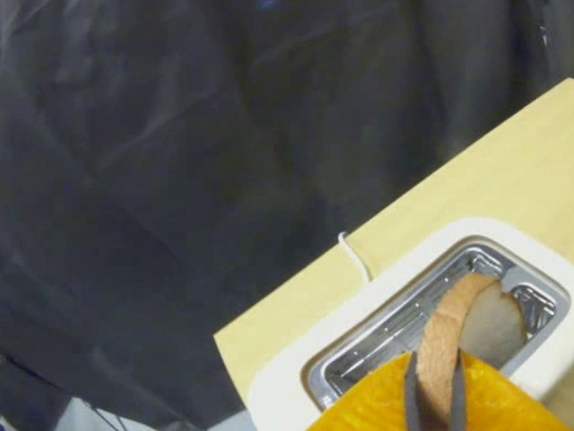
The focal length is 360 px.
closer to viewer the white toaster at 573,303 vs the point at 385,349: the white toaster at 573,303
shallower of the point at 242,163 and the point at 302,15: the point at 302,15
the point at 213,197 depth (from camera): 67.9 cm
the point at 348,77 depth: 62.0 cm
the point at 291,394 depth (from camera): 17.7 cm
depth of the point at 393,19: 56.1 cm
